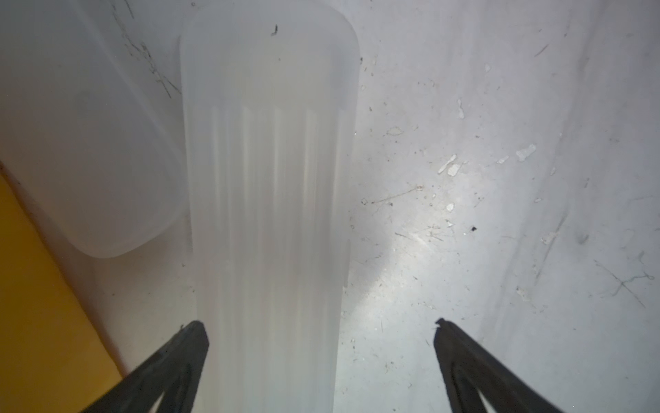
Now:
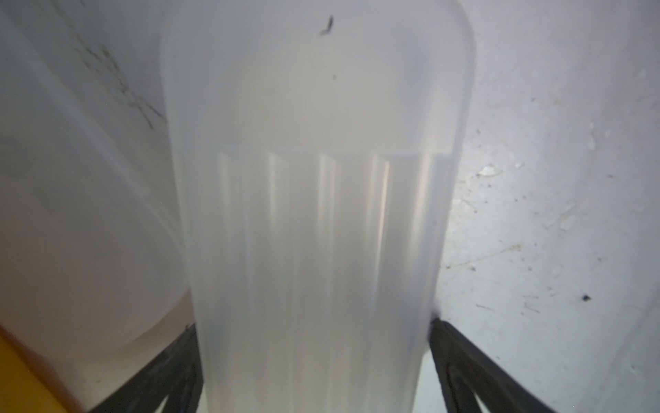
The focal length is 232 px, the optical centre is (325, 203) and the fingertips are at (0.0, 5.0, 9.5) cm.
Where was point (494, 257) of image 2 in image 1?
[404, 195]
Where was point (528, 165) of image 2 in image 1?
[421, 127]
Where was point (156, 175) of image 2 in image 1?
[171, 128]
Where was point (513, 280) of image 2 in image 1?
[420, 214]
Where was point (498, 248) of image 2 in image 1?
[406, 188]
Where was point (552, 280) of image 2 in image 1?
[448, 214]
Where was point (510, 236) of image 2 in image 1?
[414, 179]
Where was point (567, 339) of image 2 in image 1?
[465, 263]
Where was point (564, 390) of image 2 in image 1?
[469, 308]
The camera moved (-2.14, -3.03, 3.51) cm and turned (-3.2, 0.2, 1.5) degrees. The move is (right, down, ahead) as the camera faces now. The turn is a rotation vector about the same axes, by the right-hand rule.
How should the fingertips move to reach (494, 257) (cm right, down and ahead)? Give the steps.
Match in image 1: (404, 195)
Lens distortion: small
Corrected for the turn = (404, 195) rotated by (3.2, -0.2, -1.5) degrees = (403, 180)
Disparity in x = 403 - 494 = -91 px
Pixels from centre = 403 - 325 = 78 px
Depth = (focal length * move right - pixels from centre * move ahead) / disparity = (232 * (-2.14) - 78 * 3.51) / (-91) = (-496.48 - 273.78) / (-91) = -770.26 / (-91) = 8.5 cm
Right of the camera ≈ 6.2 cm
Down from the camera ≈ 1.8 cm
Offset = (right, down, depth) - fingertips = (6.2, 1.8, 8.5) - (0.0, 5.0, 9.5) = (6.2, -3.2, -1.0) cm
Between the fingers? no
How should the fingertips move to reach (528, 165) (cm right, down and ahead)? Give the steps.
Match in image 1: (421, 127)
Lens distortion: small
Corrected for the turn = (421, 127) rotated by (3.2, -0.2, -1.5) degrees = (420, 110)
Disparity in x = 420 - 528 = -108 px
Pixels from centre = 420 - 325 = 95 px
Depth = (focal length * move right - pixels from centre * move ahead) / disparity = (232 * (-2.14) - 95 * 3.51) / (-108) = (-496.48 - 333.45) / (-108) = -829.93 / (-108) = 7.7 cm
Right of the camera = (x - centre x) * depth / focal length = (528 - 325) * 7.7 / 232 = 6.7 cm
Down from the camera = (y - centre y) * depth / focal length = (165 - 203) * 7.7 / 232 = -1.3 cm
Offset = (right, down, depth) - fingertips = (6.7, -1.3, 7.7) - (0.0, 5.0, 9.5) = (6.7, -6.3, -1.8) cm
Between the fingers? no
